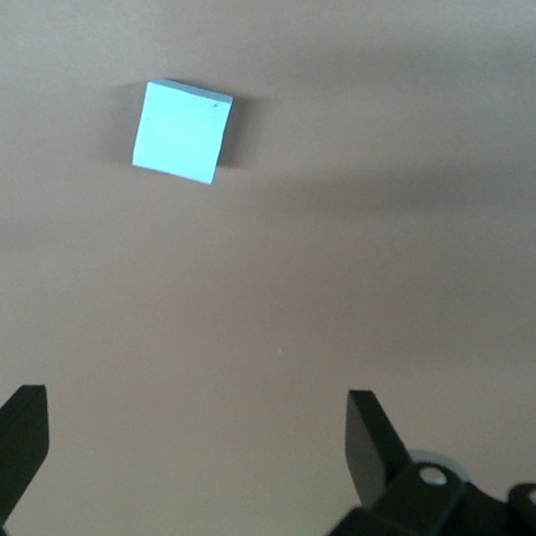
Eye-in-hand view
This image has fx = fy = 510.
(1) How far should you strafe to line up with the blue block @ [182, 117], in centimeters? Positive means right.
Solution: -2
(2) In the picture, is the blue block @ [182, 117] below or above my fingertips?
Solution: above
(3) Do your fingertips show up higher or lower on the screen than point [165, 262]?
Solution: lower
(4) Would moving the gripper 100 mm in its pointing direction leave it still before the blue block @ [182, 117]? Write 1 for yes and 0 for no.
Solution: 1
